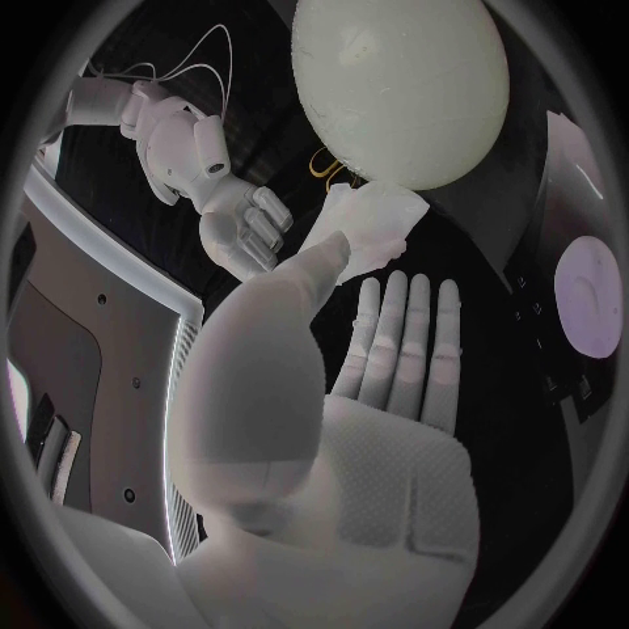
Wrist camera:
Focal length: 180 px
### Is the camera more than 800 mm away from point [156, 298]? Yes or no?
yes

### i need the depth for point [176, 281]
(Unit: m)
1.31 m

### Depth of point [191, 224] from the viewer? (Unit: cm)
104 cm

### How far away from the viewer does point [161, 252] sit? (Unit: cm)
110 cm

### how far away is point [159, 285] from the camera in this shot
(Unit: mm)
1162 mm

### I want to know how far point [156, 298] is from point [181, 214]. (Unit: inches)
24 in

